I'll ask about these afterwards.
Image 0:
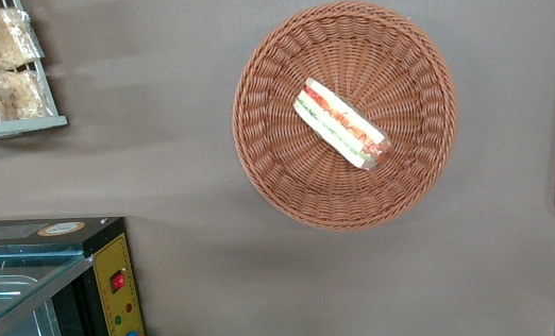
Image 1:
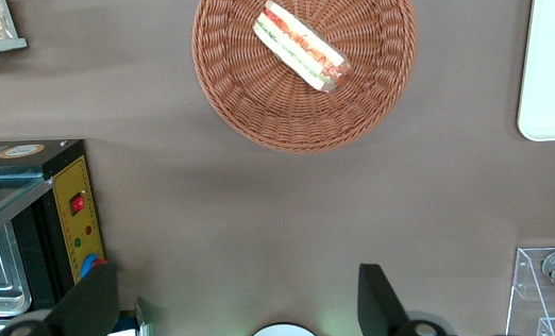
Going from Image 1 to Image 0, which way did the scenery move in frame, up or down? down
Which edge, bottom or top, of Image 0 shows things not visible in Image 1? top
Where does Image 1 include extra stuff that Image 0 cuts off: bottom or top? bottom
